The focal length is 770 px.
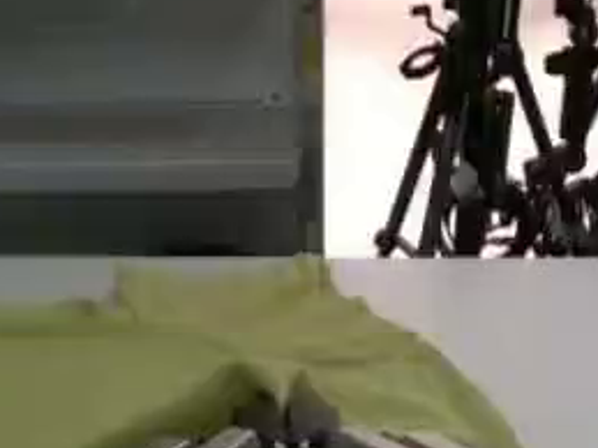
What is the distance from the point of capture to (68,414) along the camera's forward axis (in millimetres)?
380

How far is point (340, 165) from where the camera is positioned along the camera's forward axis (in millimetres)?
1424

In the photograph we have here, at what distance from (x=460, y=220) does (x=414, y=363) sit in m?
0.714

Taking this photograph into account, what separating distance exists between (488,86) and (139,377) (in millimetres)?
736

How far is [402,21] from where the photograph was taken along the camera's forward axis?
1.331 metres

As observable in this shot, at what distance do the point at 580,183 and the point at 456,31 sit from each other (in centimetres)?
29.5

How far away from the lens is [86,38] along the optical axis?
4.361ft

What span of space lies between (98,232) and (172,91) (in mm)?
296

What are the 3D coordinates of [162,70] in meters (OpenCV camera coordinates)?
(-0.240, -0.268, 1.343)

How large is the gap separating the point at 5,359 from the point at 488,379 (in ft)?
0.891

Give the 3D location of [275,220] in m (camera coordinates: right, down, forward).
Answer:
(-0.044, -0.005, 1.399)

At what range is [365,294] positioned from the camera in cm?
51.0

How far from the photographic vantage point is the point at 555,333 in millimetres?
457

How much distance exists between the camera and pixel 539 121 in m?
1.146

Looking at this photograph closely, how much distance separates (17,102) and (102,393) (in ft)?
3.604

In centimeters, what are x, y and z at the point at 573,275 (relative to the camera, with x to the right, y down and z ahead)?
(19.0, 3.6, 53.7)

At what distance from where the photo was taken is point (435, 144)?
128.9cm

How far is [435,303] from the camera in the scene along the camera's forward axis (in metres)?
0.495
